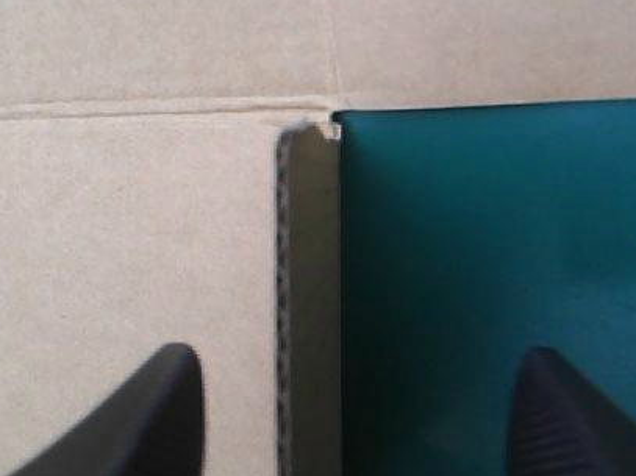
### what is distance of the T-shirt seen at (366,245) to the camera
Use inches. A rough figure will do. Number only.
No T-shirt in this image

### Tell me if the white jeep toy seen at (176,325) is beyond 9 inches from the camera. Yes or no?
No white jeep toy in this image

### Can you see the teal-green cover? Yes or no?
Yes

